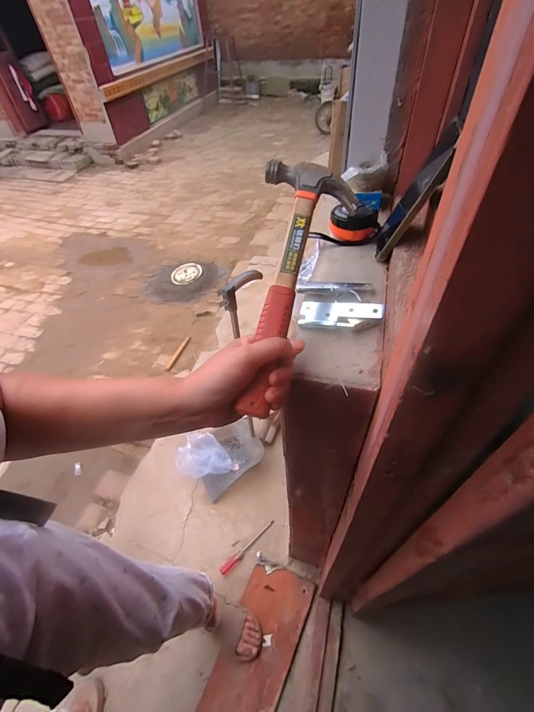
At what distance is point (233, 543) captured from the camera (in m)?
1.17

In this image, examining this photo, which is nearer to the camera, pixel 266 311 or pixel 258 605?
pixel 266 311

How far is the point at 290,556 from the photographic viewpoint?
1.11 metres

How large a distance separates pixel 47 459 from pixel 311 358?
80.37 inches

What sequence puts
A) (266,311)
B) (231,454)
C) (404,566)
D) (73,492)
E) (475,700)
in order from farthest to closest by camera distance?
(73,492) > (231,454) > (475,700) > (404,566) > (266,311)

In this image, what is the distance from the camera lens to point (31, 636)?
1.333 feet

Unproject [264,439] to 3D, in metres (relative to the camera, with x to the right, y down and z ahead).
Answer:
(-0.009, 0.352, 1.380)

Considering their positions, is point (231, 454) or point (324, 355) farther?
point (231, 454)

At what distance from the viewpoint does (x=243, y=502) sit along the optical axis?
1267 millimetres

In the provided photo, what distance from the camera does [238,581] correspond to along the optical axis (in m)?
1.09

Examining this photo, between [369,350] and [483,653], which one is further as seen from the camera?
[483,653]

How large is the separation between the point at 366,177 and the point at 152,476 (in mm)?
1371

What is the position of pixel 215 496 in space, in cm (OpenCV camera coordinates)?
(-19.9, 54.6, 127.5)

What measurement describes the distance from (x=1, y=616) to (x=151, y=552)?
0.92 metres

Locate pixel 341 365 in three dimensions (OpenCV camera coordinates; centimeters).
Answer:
(7.9, 1.0, 34.7)

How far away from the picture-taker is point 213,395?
0.29 metres

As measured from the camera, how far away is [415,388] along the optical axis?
0.20m

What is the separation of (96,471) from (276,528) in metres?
1.13

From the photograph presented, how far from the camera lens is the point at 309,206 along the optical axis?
363 millimetres

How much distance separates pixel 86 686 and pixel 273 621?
0.56 metres

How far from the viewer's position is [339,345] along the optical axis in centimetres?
36.4

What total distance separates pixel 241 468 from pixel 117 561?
75.3cm

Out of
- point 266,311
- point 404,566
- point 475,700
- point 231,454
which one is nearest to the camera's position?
point 266,311
